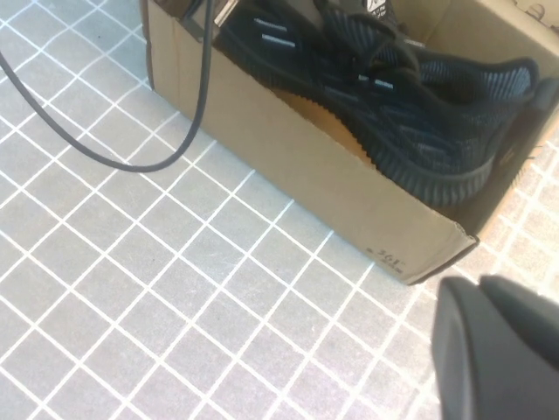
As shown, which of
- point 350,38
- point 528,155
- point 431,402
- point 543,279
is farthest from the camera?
point 543,279

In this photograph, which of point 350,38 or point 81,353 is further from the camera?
point 81,353

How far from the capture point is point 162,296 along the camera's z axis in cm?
45.1

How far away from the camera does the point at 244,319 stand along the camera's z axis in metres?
0.454

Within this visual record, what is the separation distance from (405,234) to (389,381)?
0.131 meters

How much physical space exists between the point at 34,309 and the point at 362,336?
0.905ft

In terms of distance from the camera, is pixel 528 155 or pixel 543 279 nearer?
pixel 528 155

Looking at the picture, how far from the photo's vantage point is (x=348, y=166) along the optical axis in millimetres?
399

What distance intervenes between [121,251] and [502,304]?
0.406 meters

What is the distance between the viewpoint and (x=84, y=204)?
473 millimetres

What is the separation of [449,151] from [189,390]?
0.886 feet

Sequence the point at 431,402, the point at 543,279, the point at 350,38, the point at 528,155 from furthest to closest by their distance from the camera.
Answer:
the point at 543,279
the point at 431,402
the point at 528,155
the point at 350,38

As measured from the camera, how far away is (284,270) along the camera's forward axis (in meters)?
0.477

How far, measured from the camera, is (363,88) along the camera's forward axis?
1.200 ft

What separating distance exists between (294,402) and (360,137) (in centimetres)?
22.1

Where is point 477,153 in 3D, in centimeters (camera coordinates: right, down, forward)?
(13.9, -4.2, 35.7)

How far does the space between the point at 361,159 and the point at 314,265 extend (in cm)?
13.3

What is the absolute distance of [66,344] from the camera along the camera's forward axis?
42.4 centimetres

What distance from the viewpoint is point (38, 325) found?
42.7 centimetres

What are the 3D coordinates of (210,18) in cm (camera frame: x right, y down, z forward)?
(-3.8, -12.0, 32.2)

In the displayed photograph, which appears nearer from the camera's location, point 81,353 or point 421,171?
point 421,171

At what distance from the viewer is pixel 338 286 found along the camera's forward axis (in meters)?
0.479

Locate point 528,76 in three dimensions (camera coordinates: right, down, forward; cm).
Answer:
(15.7, -8.5, 32.5)
